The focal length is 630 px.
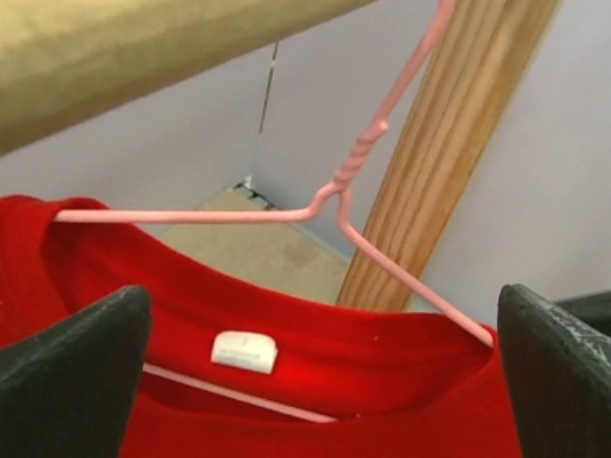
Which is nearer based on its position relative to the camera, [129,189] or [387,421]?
[387,421]

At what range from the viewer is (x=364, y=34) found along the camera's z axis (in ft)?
2.364

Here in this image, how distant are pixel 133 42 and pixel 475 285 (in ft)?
2.502

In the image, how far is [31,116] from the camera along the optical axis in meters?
0.082

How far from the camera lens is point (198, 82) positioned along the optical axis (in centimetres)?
71.8

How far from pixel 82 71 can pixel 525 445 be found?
0.107 metres

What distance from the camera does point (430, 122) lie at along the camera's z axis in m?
0.329

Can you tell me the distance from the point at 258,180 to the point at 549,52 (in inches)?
18.94

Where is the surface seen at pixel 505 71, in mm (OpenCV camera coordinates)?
(97, -76, 291)

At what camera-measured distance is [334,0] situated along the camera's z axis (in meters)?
0.125

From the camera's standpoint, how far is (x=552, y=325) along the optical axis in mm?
112

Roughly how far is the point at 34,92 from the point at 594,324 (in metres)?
0.228

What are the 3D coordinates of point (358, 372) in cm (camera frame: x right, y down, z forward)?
(2.2, 6.0, 26.3)

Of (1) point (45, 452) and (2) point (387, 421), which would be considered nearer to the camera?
(1) point (45, 452)

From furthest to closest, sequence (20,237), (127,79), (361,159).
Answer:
1. (20,237)
2. (361,159)
3. (127,79)

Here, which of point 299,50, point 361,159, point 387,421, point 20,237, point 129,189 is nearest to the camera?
point 361,159

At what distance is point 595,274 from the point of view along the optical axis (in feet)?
2.272

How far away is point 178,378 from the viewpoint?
0.278 metres

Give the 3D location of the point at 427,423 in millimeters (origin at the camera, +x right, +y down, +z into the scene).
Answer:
(52, 82, 264)

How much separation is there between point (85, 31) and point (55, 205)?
0.160 metres

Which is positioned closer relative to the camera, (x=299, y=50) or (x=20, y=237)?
(x=20, y=237)

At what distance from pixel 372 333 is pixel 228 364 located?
62 mm

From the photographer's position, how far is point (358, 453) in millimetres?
291
